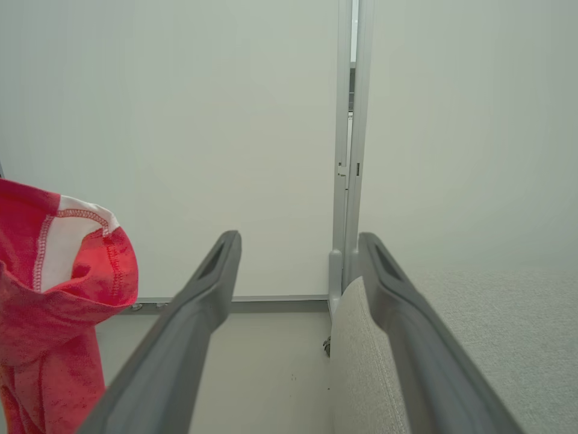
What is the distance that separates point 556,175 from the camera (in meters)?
0.817

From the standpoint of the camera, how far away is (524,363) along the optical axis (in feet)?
1.041

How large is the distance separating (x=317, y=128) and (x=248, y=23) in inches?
11.98

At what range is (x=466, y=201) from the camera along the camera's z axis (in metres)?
0.847

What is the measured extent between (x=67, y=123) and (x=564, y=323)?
1.115m

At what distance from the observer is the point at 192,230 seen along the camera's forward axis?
2.910ft

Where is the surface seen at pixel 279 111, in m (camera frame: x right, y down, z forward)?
(-0.026, -0.279, 0.782)

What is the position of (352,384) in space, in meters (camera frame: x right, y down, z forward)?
(0.085, 0.225, 0.394)

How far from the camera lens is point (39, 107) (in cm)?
76.9

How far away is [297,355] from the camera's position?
81.0 centimetres

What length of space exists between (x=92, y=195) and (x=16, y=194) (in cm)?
76.6

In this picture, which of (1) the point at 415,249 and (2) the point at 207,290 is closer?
(2) the point at 207,290

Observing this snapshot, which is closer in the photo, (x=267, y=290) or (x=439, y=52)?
(x=439, y=52)

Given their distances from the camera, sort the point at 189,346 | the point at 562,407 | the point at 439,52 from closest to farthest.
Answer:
the point at 189,346 < the point at 562,407 < the point at 439,52

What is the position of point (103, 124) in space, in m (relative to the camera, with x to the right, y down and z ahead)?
(-0.504, -0.251, 0.787)

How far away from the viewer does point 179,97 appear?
76.8 centimetres

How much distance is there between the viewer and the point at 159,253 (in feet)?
2.986

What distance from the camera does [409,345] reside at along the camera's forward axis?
6.9 cm

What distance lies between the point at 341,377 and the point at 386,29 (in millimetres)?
773

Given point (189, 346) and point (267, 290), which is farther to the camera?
point (267, 290)

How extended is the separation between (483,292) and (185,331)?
0.508m

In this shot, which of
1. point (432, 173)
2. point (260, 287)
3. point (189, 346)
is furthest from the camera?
point (260, 287)

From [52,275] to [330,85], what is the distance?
2.394ft
